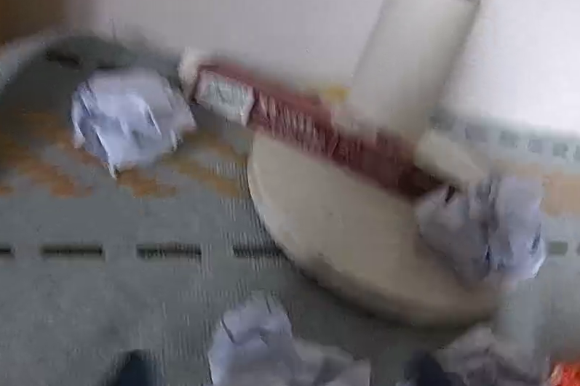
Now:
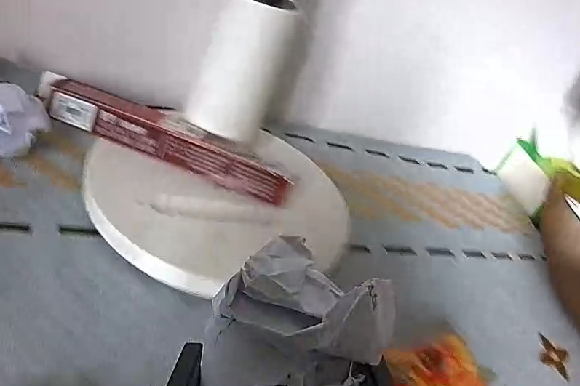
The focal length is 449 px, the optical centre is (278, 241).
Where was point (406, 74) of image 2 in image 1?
[542, 61]
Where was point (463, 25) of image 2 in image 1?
out of view
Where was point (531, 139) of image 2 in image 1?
out of view
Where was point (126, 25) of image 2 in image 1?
[269, 7]
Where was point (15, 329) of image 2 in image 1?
[205, 382]
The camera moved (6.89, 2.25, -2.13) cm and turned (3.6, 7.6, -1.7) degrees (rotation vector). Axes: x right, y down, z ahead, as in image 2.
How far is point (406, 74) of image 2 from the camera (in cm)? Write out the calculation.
In image 1: (542, 61)
Lens distortion: too large to triangulate
Depth ≈ 35.7 cm
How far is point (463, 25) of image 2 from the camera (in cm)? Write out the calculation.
In image 1: out of view, so can't triangulate
Depth ≈ 33.2 cm
